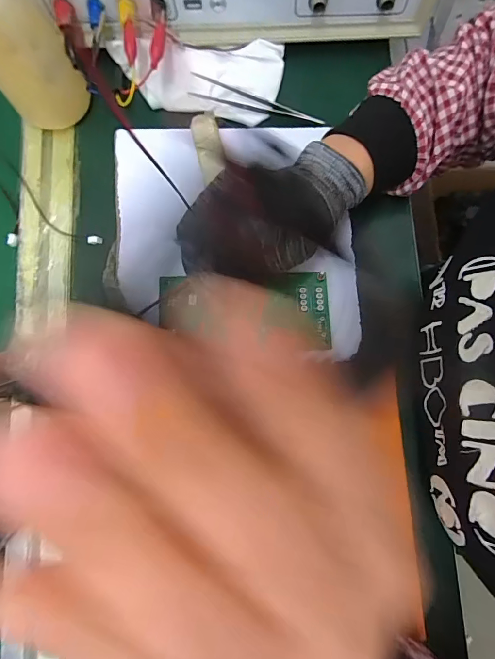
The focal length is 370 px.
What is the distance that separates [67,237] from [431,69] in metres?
0.322

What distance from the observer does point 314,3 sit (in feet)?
1.041

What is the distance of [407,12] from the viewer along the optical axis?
0.320 metres

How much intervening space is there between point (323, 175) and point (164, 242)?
0.453 feet

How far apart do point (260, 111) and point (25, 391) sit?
31.0 cm

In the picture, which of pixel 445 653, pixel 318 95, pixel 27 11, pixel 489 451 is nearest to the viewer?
pixel 489 451

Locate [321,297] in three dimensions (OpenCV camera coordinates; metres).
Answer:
(0.065, -0.025, 0.297)

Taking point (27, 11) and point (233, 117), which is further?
point (233, 117)

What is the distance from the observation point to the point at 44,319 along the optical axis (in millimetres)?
327

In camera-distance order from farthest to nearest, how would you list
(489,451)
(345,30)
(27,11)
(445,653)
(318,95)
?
(318,95) > (345,30) > (27,11) > (445,653) > (489,451)

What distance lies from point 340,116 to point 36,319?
0.345 m

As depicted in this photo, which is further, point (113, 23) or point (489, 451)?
point (113, 23)

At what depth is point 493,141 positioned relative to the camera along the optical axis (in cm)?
28.6

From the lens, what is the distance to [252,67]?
1.120 ft

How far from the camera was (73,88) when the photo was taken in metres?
0.332

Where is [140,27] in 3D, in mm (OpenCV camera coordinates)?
(-87, -260, 343)

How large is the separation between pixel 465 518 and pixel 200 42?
0.441m

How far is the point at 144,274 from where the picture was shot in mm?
309

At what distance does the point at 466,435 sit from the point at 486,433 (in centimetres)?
1.2

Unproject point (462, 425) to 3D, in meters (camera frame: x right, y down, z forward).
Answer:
(0.137, 0.061, 0.211)

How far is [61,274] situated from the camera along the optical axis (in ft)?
1.097

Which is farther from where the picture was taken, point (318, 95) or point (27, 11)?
point (318, 95)

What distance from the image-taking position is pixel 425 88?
0.907 ft
